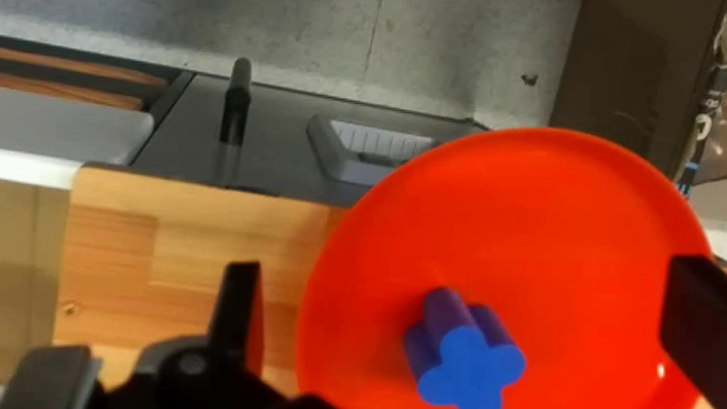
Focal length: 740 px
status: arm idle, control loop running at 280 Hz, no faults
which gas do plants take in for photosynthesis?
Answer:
Carbon dioxide
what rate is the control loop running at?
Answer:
The control loop is running at 280 Hz.
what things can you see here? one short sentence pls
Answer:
An orange-red plate, a blue flower-shaped block, a wooden board, a dark grey unit and black gripper fingers.
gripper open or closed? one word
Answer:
Open
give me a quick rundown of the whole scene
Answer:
A bright orange-red plate sits over a light wooden surface, with a blue flower-shaped block on it. Behind it is a dark grey unit with a black handle-like part and a light grey ridged piece, and a grey floor is visible beyond. Black gripper fingers show at the lower left and right edge.
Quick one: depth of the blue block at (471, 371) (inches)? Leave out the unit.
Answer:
11.4
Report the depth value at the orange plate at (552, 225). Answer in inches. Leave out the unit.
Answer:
12.8
